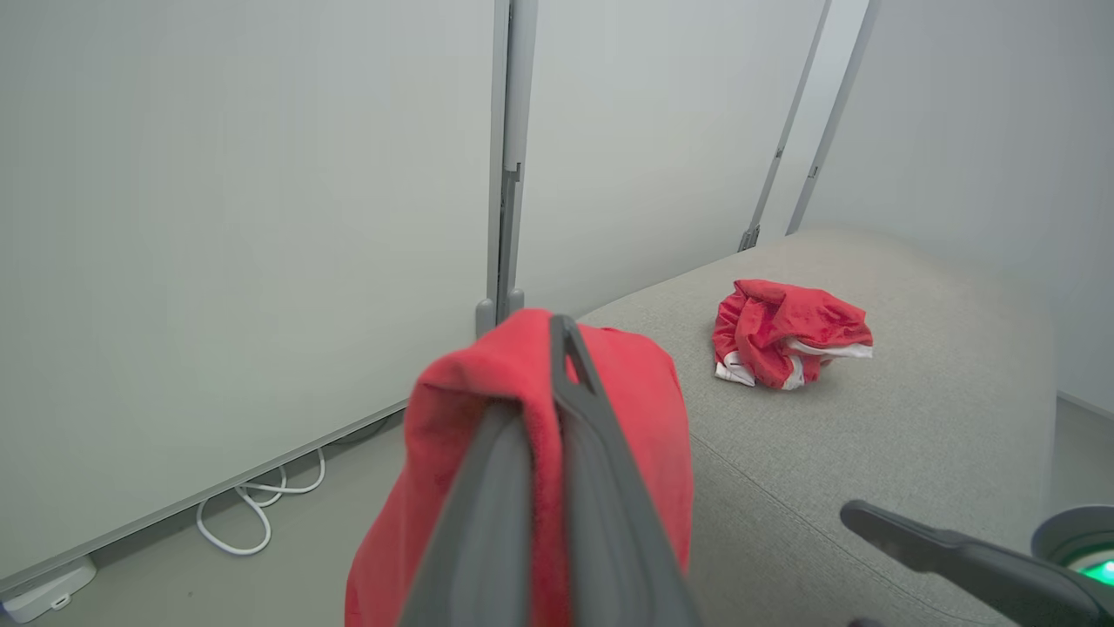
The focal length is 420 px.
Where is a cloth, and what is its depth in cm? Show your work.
Position in the image: (787, 327)
Edge pixels: (784, 389), (801, 287)
Size in the image = √((801 − 784)² + (389 − 287)²) = 103 px
Actual size ≈ 11.3 cm
Distance = focal length × actual size / size in the image = 420 × 11.3 / 103 = 46.1 cm
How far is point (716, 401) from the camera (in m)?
0.465
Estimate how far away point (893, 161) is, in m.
1.110
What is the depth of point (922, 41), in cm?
99.3
